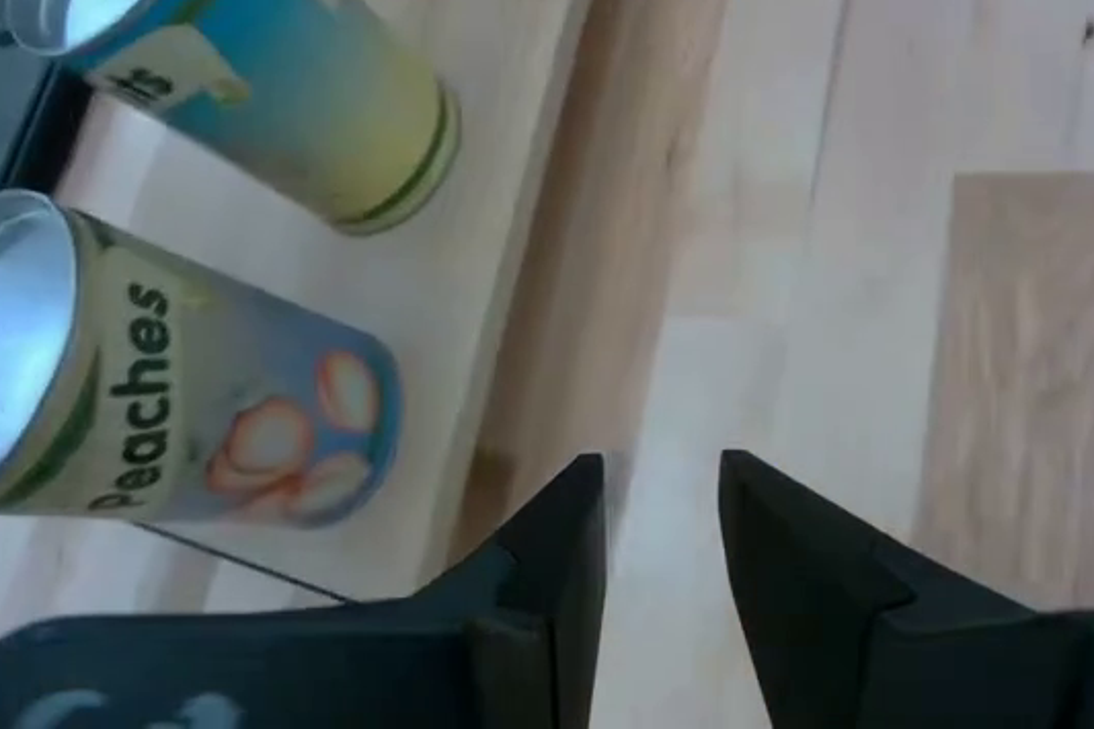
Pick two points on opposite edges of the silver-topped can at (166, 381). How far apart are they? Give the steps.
Actual size ≈ 6.0 cm
Endpoints: (161, 517), (171, 255)
Size in the image = √((171 − 161)² + (517 − 255)²) = 262 px
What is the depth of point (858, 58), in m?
0.233
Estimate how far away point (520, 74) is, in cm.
22.8
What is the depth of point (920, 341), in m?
0.202
